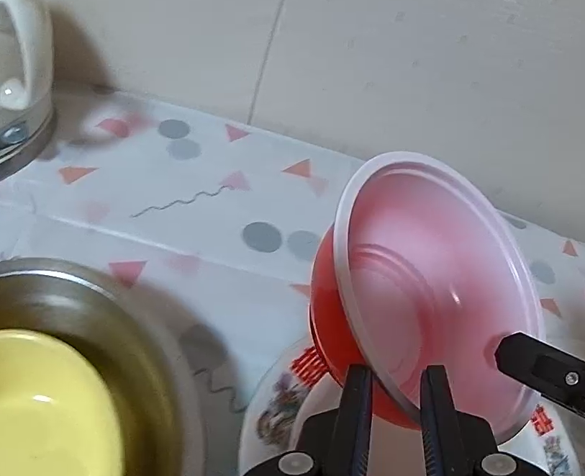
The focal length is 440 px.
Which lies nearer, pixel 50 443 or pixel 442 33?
pixel 50 443

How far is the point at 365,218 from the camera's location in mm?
179

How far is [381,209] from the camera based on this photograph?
0.182m

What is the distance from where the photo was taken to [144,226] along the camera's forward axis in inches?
12.26

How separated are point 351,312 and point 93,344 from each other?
0.154m

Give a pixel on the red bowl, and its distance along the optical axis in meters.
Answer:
[433,278], 0.200 meters

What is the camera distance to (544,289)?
371 millimetres

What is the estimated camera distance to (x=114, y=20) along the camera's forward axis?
365 mm

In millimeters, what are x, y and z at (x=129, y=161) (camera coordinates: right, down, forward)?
(-140, -64, 354)

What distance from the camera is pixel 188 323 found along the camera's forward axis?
267mm

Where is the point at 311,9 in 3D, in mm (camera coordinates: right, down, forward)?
(7, -200, 352)

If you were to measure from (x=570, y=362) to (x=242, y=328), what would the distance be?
194mm

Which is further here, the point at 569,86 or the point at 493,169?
the point at 493,169

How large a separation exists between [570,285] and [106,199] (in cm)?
43.8

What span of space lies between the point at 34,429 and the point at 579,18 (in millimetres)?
522

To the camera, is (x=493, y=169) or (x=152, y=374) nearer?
(x=152, y=374)

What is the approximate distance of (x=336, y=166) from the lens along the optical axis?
16.44 inches

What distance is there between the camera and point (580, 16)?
1.022 ft
